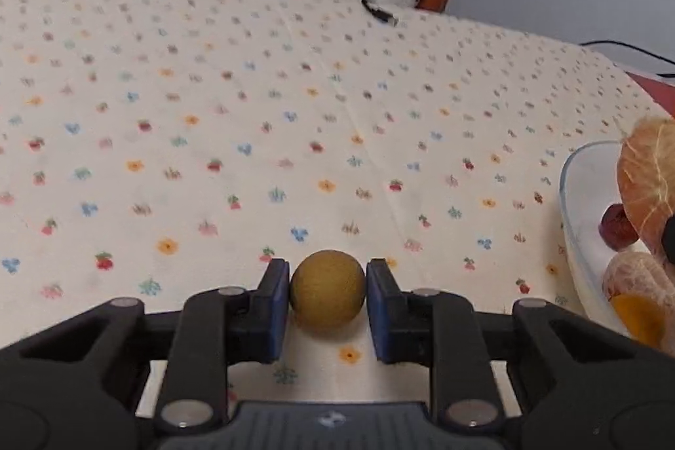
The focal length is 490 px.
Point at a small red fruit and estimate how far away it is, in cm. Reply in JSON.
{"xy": [613, 225], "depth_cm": 22.3}
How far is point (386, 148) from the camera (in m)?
0.263
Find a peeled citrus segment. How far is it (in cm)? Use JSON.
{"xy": [662, 176], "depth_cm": 13.3}
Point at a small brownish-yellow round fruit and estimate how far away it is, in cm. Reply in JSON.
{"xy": [327, 293], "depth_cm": 14.4}
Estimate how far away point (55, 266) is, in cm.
15.4
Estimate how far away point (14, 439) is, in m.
0.045
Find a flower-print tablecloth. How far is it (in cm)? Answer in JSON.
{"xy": [178, 137], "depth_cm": 22.9}
